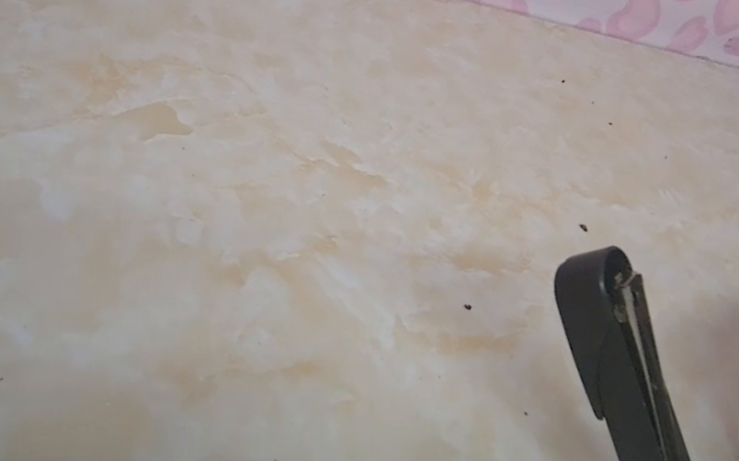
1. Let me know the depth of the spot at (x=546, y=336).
35.5 cm.
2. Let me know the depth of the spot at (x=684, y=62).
63.6 cm.
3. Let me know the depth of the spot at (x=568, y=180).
45.1 cm.
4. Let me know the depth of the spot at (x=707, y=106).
58.9 cm.
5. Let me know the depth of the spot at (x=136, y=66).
39.4 cm.
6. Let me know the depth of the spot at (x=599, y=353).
25.0 cm.
